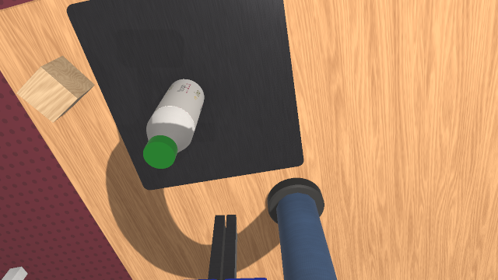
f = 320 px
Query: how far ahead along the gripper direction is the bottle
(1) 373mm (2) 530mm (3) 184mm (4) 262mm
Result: 3
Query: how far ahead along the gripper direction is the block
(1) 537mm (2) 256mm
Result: 2
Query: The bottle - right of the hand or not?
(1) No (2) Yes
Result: 1
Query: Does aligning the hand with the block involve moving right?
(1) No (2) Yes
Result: 1
